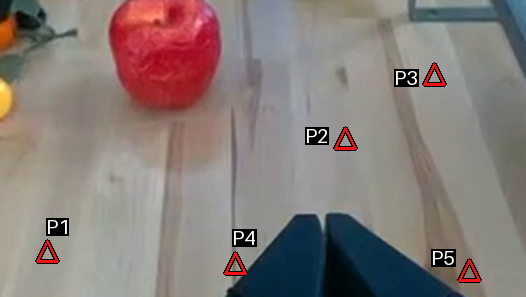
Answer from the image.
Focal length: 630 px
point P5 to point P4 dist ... 0.14 m
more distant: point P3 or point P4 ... point P3
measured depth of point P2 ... 0.43 m
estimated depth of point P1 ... 0.38 m
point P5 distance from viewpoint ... 0.37 m
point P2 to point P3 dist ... 0.10 m
